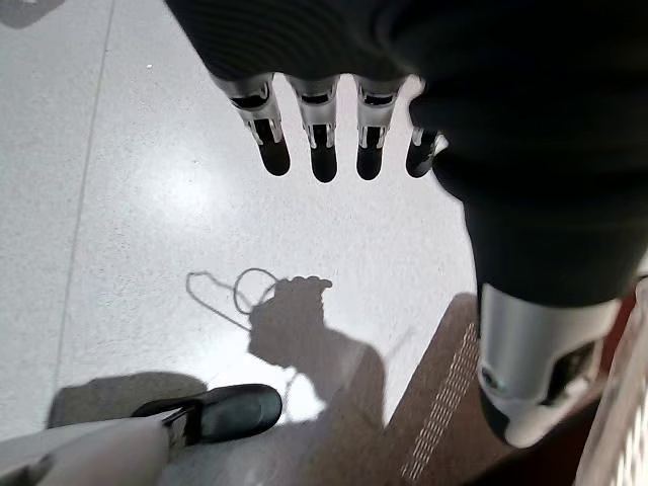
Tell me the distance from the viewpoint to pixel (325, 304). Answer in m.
0.527 m
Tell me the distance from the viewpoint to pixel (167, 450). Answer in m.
0.318 m
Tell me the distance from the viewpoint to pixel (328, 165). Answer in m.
0.182 m
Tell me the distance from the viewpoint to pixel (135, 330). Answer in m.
0.458 m
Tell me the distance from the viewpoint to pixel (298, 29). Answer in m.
0.068 m
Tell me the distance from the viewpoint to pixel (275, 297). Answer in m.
0.513 m
